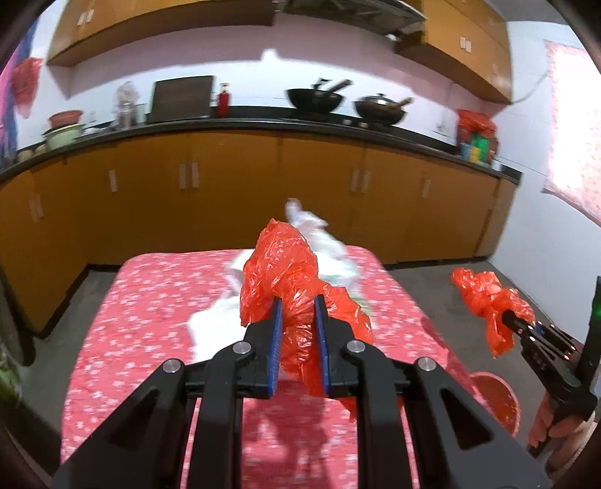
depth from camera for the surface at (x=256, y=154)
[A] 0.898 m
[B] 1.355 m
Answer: A
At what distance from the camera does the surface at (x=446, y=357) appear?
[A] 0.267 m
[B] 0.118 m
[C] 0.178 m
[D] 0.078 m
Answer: A
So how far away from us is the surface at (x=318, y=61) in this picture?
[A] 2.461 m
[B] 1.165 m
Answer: B
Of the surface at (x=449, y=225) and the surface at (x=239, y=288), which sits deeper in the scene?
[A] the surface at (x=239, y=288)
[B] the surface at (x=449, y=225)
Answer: B
